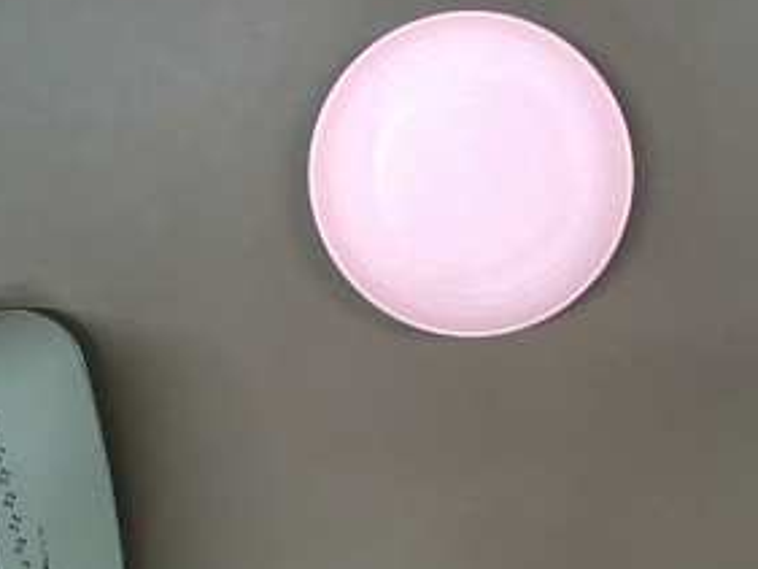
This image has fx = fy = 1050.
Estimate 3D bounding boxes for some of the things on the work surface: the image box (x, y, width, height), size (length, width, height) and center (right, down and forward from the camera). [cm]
1. pink plate: [310, 11, 324, 326], [19.6, 19.2, 1.6], [5.7, -6.8, 65.1] cm

